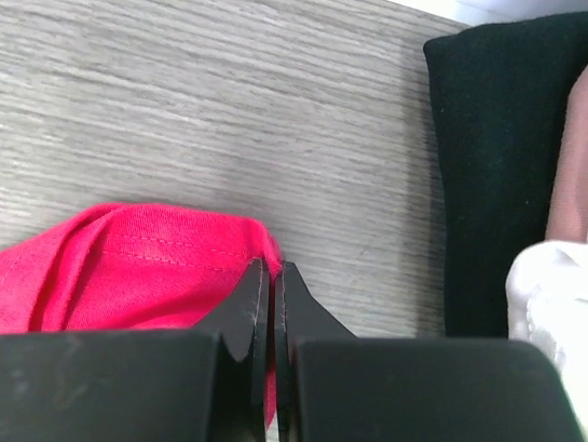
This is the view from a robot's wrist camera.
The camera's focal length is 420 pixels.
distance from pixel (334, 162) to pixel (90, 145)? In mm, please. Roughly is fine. 89 millimeters.
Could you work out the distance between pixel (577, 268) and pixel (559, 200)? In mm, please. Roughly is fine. 25 millimeters.
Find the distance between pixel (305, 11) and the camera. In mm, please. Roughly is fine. 161 millimeters.
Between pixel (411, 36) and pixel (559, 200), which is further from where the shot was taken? Pixel (411, 36).
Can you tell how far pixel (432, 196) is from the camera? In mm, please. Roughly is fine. 167 millimeters.
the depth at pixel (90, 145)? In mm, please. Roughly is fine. 147 millimeters.
